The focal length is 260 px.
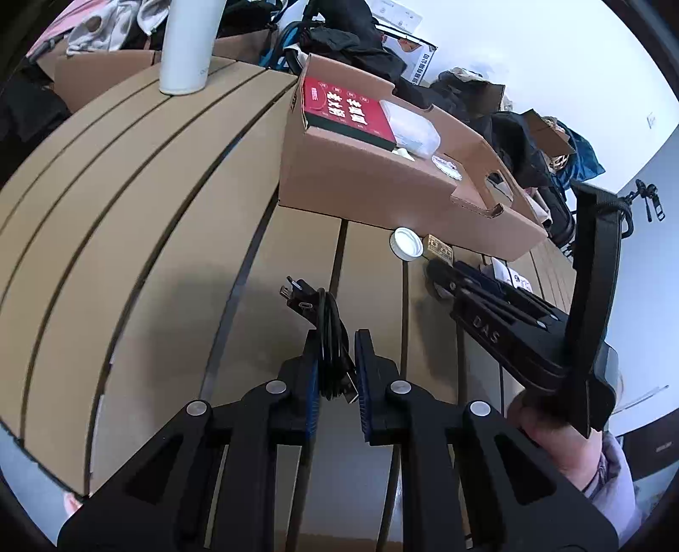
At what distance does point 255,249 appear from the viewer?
16.1 cm

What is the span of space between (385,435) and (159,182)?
203mm

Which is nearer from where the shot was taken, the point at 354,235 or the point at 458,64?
the point at 354,235

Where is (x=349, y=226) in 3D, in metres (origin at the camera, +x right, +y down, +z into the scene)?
(0.009, -0.035, 0.203)

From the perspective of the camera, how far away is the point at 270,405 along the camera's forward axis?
0.221 ft

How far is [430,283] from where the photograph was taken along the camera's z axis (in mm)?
209

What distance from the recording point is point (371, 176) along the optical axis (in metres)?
0.164

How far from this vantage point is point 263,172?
196 mm

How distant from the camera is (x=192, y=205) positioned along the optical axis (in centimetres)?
15.6

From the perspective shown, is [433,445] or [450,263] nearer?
[433,445]

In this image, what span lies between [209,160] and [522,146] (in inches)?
20.90

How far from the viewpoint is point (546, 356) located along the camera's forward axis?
9.0cm

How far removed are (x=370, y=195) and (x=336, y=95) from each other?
0.165 metres

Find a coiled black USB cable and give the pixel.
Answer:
[328, 336]

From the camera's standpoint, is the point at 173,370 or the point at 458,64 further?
the point at 458,64

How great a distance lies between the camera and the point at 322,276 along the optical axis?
0.171m

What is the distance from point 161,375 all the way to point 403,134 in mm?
329

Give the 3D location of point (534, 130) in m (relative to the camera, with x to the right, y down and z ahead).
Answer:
(0.490, -0.348, 0.441)
